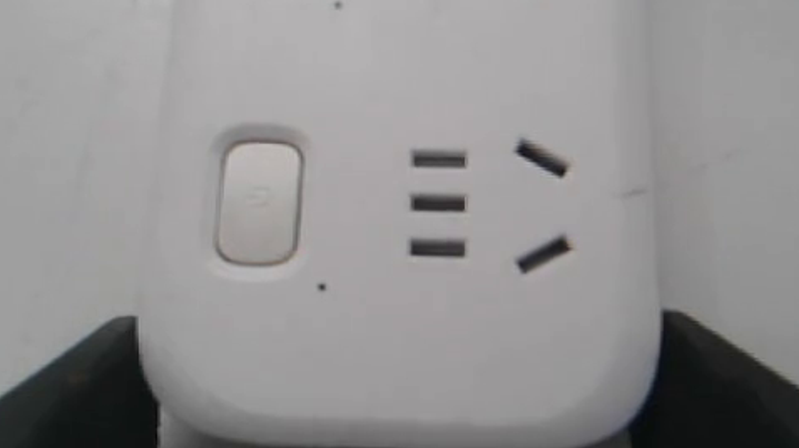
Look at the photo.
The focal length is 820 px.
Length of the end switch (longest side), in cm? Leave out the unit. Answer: 1.6
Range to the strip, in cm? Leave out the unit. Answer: 10.5
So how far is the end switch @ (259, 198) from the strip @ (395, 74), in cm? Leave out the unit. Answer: 2.3
